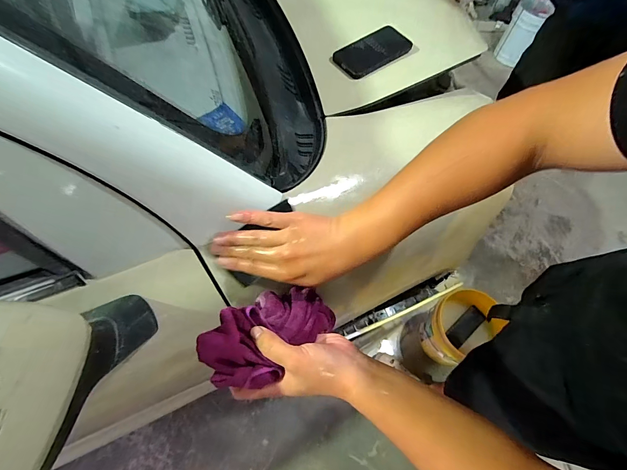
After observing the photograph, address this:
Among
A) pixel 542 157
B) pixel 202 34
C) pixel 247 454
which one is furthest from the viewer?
pixel 247 454

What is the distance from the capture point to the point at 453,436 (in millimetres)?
306

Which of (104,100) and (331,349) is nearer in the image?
(104,100)

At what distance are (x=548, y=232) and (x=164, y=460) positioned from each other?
6.007 ft

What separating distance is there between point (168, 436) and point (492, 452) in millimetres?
1105

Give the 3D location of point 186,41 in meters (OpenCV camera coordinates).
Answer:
(-0.211, -0.323, 0.537)

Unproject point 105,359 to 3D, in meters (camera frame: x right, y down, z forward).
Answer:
(-0.200, 0.120, 0.304)

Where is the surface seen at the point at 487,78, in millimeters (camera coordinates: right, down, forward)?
(1136, -1019, 2049)

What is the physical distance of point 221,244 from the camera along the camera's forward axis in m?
0.383

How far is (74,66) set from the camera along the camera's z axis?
10.47 inches

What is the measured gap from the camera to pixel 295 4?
3.627ft

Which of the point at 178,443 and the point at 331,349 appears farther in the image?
the point at 178,443

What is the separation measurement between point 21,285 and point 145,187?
6.52 inches

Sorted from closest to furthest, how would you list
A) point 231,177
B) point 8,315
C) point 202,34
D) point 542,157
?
point 8,315 < point 542,157 < point 231,177 < point 202,34

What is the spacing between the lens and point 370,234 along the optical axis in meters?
0.359

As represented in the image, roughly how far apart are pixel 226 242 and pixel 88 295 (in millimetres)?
160

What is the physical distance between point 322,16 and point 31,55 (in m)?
1.124

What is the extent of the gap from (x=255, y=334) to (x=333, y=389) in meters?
0.103

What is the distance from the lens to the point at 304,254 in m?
0.364

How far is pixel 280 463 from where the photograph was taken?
1034 mm

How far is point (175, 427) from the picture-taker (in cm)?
106.1

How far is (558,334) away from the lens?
1.511ft

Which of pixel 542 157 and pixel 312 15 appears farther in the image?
pixel 312 15
